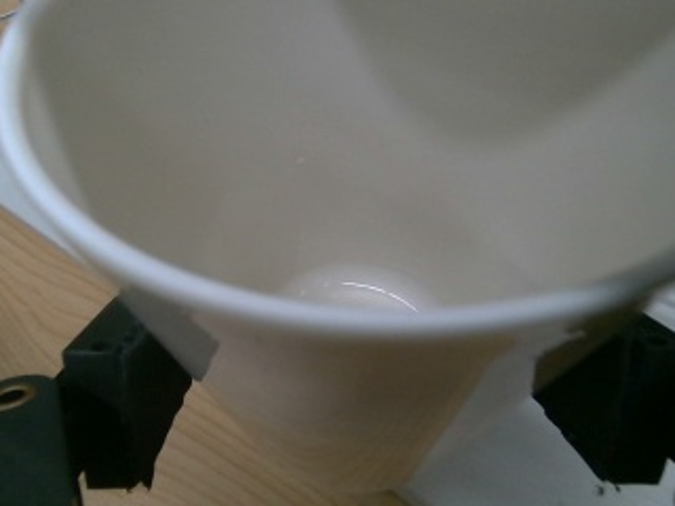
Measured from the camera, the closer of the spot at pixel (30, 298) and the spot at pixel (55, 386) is the spot at pixel (55, 386).
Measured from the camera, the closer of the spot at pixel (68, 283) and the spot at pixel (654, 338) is the spot at pixel (654, 338).
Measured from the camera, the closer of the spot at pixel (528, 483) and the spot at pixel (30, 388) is the spot at pixel (30, 388).
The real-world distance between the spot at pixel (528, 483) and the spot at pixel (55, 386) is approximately 14.1 centimeters.
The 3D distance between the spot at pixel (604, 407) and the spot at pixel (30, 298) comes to 20.4 centimeters.
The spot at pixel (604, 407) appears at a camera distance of 7.4 centimeters.
